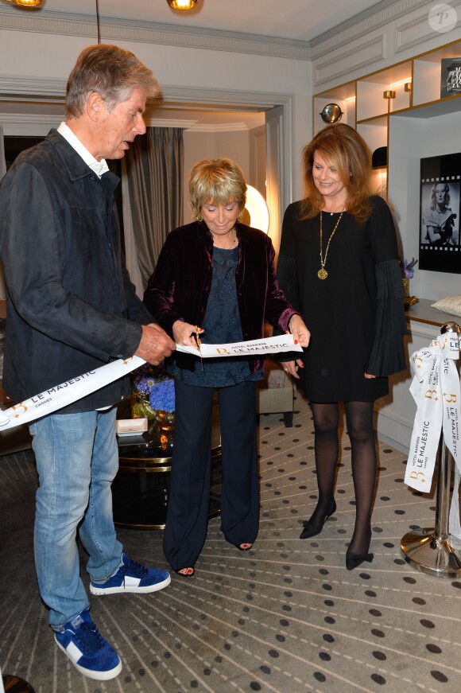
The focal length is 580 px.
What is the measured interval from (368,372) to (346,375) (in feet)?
0.35

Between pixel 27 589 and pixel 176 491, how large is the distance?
0.73 m

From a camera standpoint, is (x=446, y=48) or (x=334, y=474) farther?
(x=446, y=48)

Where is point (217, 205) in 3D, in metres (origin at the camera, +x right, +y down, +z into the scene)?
(-0.05, -0.52, 2.13)

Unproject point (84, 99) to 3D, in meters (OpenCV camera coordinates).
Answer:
(-0.42, -0.72, 1.69)

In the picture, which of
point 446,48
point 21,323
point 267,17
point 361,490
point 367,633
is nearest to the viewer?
point 21,323

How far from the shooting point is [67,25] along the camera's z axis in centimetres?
394

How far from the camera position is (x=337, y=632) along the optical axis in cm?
207

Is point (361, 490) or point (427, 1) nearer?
point (361, 490)

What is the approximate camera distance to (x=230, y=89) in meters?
4.48

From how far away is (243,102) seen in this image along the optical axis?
4.57 metres

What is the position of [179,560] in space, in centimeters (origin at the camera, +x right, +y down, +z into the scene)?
(-21, 88, 240)

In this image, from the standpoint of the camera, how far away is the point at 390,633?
2059 millimetres

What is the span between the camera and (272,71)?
460cm

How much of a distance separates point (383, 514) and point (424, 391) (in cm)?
84

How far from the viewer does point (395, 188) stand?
393 centimetres

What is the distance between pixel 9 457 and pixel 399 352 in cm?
268

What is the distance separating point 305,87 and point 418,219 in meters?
1.57

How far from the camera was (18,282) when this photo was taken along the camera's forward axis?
5.20 feet

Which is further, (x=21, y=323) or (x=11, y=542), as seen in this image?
(x=11, y=542)

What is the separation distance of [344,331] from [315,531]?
98 centimetres

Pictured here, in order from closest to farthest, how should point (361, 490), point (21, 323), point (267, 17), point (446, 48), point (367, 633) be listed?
point (21, 323) → point (367, 633) → point (361, 490) → point (446, 48) → point (267, 17)

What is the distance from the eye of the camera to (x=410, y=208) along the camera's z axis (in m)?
4.01
